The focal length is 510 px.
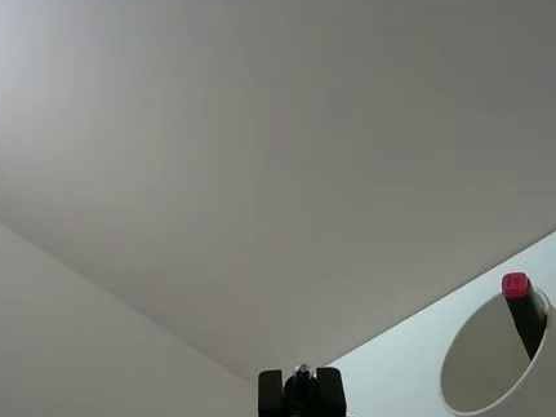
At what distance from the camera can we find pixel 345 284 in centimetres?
69.7

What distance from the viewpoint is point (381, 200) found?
0.57 m

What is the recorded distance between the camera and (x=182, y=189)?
69.2 centimetres

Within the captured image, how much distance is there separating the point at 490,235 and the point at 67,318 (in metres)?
0.70

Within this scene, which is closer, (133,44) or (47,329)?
(133,44)

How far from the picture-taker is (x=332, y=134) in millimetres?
541

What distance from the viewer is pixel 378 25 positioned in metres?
0.44

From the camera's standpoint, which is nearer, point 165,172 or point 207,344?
point 165,172

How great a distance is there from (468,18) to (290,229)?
0.34 metres

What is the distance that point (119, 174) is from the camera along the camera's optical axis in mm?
726

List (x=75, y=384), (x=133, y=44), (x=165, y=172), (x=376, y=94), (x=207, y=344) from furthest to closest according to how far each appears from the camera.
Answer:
1. (x=207, y=344)
2. (x=75, y=384)
3. (x=165, y=172)
4. (x=133, y=44)
5. (x=376, y=94)

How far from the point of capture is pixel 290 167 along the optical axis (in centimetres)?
59.5

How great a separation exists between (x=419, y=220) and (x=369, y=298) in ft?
0.57

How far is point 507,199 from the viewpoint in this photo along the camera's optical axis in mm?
506

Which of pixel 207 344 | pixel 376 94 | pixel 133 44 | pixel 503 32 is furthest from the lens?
pixel 207 344

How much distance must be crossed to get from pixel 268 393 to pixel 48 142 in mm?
688

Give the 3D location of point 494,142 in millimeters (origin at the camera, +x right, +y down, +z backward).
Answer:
(202, -61, -471)

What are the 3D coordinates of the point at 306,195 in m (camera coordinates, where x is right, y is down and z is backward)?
(0.035, -0.015, -0.616)

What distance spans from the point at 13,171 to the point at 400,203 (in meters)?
0.63

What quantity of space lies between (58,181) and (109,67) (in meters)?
0.28

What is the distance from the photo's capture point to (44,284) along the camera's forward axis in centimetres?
88.8

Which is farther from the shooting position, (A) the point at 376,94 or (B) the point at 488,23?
(A) the point at 376,94

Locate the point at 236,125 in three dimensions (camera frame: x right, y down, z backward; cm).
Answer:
(-4.7, -9.3, -58.5)
